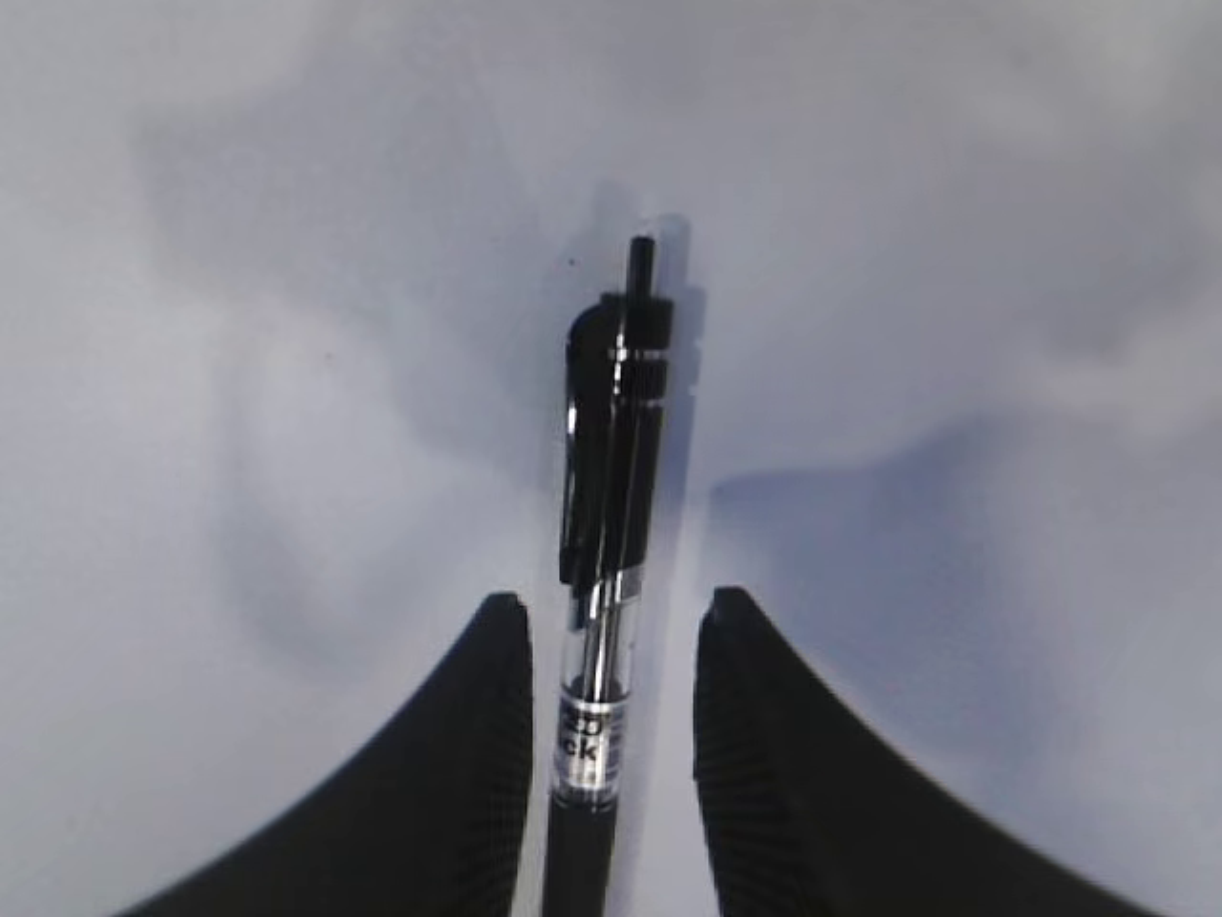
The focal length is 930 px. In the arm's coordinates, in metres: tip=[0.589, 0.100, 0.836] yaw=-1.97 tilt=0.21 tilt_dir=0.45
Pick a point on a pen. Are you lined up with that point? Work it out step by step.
Pen: at (611, 572)
Going straight down, the gripper lands at: (627, 540)
Error right in the picture ≈ -0.003 m
Error up in the picture ≈ -0.006 m
Picture right, in the arm's axes = (cos(yaw), sin(yaw)) = (cos(-1.97), sin(-1.97)) = (-0.389, -0.921)
Picture up, in the arm's axes = (-sin(yaw), cos(yaw)) = (0.921, -0.389)
Move = error right * picture right + error up * picture up = -0.003 * (-0.389, -0.921) + (-0.006) * (0.921, -0.389) = (-0.004, 0.005) m
New position = tip + move = (0.589, 0.100) + (-0.004, 0.005) = (0.585, 0.105) m
Distance to move = sqrt((-0.004)^2 + 0.005^2) = 0.006 m
Lined up (within 0.02 m)? 0.006 < 0.02, so yes
